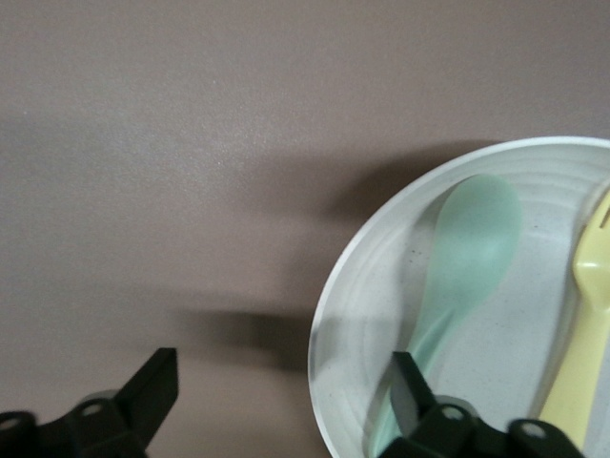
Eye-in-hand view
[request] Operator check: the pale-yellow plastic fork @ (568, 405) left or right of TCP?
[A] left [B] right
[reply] [B] right
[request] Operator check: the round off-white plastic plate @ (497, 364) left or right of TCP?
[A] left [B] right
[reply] [B] right
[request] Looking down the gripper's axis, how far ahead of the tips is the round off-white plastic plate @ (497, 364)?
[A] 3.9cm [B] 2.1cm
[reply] [B] 2.1cm
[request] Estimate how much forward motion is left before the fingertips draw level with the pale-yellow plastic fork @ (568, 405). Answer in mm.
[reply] 13mm.
